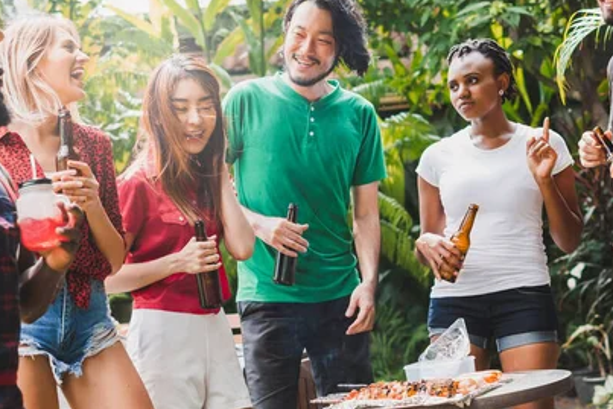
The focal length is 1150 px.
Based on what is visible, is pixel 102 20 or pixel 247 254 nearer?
pixel 247 254

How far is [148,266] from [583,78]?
547 centimetres

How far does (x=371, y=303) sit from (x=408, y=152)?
15.6 feet

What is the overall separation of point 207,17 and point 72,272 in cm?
644

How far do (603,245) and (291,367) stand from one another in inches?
191

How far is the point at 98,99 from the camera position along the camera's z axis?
9.51m

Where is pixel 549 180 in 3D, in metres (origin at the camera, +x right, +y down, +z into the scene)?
(0.97, -0.10, 4.59)

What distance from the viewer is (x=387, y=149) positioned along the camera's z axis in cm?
915

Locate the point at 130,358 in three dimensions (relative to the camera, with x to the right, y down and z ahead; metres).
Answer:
(-0.57, 0.50, 3.74)

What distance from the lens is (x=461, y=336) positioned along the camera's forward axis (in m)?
4.28

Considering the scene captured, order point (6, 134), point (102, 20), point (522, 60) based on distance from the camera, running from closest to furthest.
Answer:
point (6, 134) < point (522, 60) < point (102, 20)

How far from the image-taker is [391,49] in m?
9.46

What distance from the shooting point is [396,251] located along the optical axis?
9.51 metres

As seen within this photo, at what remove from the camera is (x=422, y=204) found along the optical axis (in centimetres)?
504

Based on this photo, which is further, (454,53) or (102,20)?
(102,20)

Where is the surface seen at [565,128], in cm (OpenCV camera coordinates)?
(207, -61, 921)

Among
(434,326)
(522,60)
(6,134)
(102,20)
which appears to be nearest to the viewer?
(6,134)

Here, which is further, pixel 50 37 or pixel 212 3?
pixel 212 3

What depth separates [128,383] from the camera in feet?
11.7

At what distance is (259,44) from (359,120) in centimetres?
492

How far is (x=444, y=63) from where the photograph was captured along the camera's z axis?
853cm

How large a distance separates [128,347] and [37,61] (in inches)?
40.8

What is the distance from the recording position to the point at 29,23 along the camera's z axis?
12.3 feet
